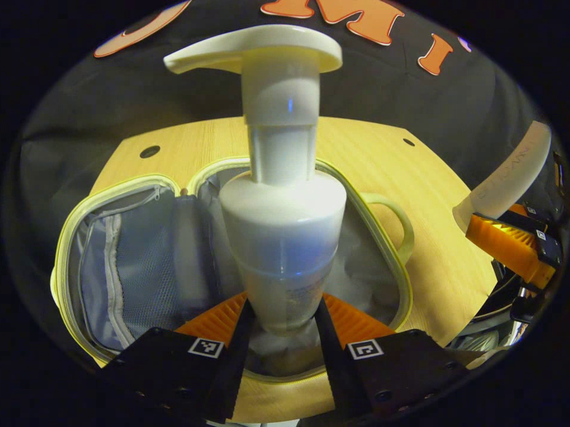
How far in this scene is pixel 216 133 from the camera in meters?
0.44

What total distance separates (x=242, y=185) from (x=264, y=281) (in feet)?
0.16

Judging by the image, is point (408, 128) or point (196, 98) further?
point (408, 128)

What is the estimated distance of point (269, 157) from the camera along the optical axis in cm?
6.5

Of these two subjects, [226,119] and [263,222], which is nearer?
[263,222]

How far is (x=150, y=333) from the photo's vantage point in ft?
0.20

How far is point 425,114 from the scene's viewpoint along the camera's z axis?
1.800 ft

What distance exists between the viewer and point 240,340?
7.7cm

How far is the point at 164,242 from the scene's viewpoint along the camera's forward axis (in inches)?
8.26

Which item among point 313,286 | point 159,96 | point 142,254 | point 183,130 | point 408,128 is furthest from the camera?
point 408,128

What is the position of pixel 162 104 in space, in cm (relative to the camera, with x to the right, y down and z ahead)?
(-30.7, -31.5, 32.5)

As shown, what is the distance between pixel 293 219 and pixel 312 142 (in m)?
0.03

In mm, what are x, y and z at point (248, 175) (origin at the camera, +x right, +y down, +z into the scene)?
(-16, -19, 80)

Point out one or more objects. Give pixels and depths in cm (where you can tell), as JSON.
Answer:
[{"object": "open suitcase", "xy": [84, 236]}, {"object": "handle", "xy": [402, 222]}, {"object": "white pump bottle", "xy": [282, 236], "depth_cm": 6.5}]

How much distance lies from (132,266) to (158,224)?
0.08 metres

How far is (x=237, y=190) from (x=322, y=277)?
6.2 cm

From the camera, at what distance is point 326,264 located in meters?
0.08

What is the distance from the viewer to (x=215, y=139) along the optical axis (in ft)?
1.40
